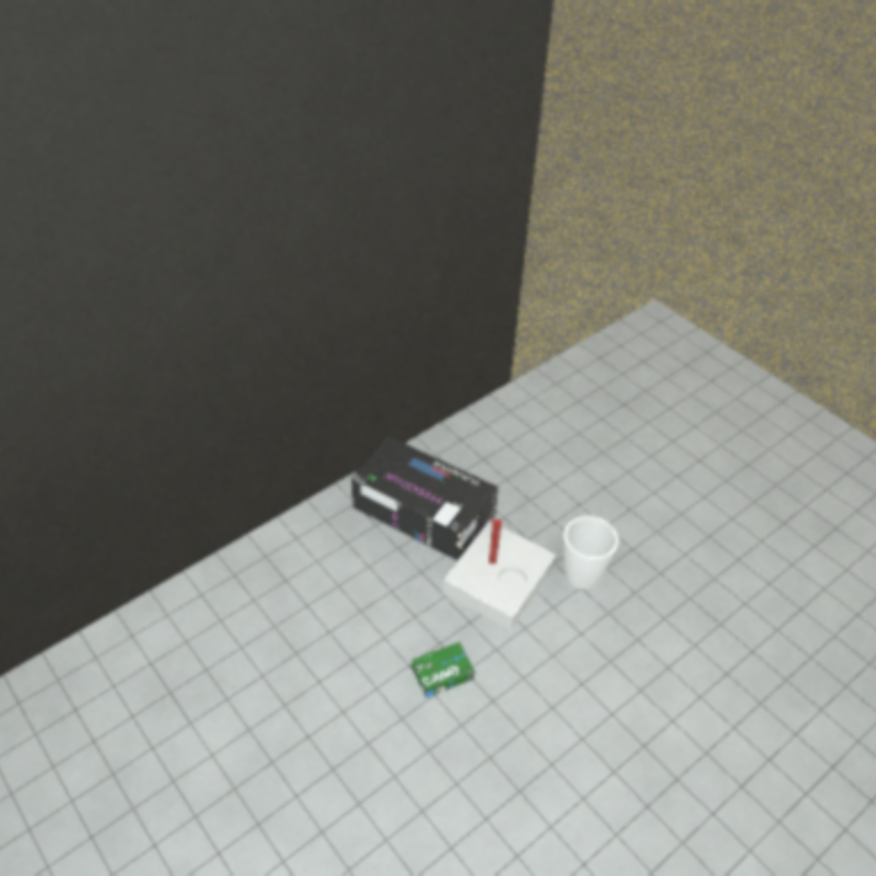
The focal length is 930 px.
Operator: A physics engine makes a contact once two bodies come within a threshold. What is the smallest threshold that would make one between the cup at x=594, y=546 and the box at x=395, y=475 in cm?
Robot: 9.5 cm.
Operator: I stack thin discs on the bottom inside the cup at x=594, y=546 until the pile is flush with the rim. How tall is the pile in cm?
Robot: 6.5 cm.
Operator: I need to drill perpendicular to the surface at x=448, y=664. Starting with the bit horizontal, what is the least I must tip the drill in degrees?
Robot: 89 degrees.
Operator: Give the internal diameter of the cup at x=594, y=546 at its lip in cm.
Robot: 5.2 cm.
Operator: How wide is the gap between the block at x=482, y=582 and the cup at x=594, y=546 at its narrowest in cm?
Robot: 0.9 cm.
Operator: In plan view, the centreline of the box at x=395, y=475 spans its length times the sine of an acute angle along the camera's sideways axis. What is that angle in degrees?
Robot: 60 degrees.
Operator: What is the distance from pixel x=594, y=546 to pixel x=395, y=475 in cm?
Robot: 23.7 cm.
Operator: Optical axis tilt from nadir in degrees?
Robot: 43 degrees.
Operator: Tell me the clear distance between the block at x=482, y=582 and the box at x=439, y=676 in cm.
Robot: 5.1 cm.
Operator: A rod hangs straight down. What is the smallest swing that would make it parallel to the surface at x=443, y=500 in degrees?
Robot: 90 degrees.
